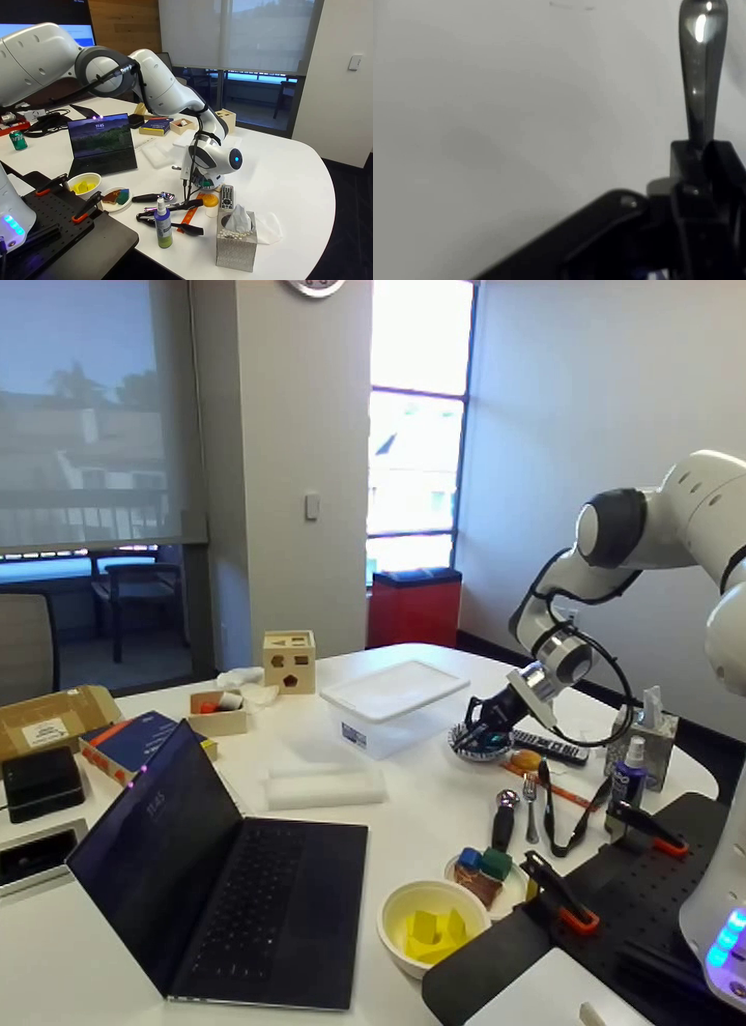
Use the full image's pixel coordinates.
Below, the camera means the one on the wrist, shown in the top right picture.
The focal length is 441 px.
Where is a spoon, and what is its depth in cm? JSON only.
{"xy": [703, 49], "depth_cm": 17.4}
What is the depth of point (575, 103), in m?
0.224
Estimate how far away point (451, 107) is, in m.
0.179
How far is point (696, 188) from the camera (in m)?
0.128
